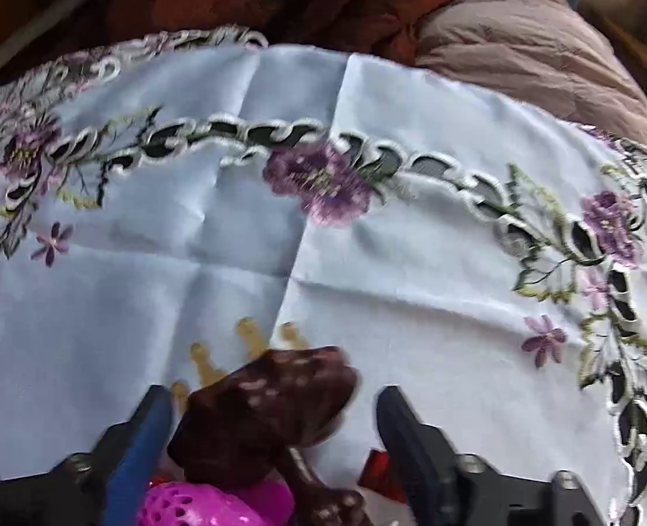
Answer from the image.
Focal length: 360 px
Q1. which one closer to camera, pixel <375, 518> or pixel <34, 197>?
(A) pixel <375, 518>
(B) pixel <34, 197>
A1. A

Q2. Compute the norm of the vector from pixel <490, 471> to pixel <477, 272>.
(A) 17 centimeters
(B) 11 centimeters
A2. B

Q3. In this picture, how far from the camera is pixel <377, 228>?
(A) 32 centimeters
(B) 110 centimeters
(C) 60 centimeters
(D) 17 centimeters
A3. D

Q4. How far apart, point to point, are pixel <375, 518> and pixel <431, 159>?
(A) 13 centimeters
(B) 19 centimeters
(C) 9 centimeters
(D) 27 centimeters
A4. B

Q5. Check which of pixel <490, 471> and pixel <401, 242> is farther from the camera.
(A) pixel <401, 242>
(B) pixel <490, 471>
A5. A

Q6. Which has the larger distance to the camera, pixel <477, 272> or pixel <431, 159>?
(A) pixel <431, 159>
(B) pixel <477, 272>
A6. A

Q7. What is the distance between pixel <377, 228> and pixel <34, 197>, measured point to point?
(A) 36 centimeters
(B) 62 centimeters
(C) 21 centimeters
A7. C

